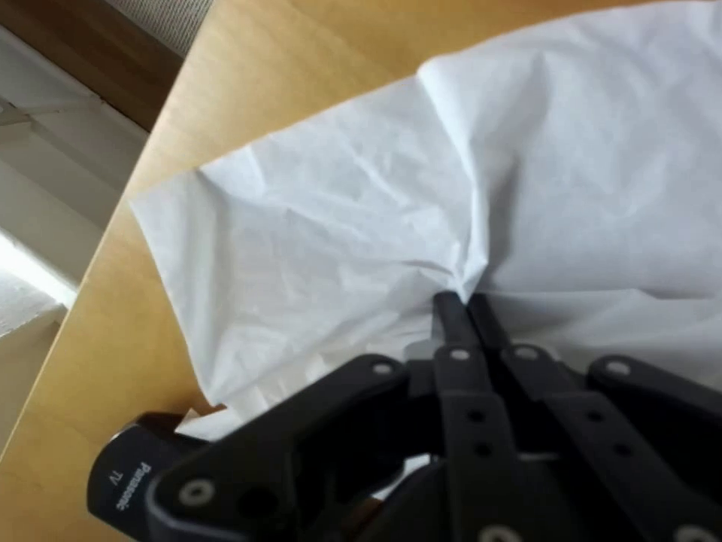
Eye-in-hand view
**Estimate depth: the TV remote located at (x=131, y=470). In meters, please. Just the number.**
0.186

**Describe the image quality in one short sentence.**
The image is somewhat soft and grainy, with a bright glare at the left edge.

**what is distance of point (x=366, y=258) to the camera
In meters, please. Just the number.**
0.164

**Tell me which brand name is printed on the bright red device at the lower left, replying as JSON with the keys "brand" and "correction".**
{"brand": "Panasonic", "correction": "The device at the lower left is black, not bright red."}

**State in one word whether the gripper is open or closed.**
Closed

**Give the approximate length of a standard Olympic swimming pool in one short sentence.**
A standard Olympic swimming pool is 50 metres long.

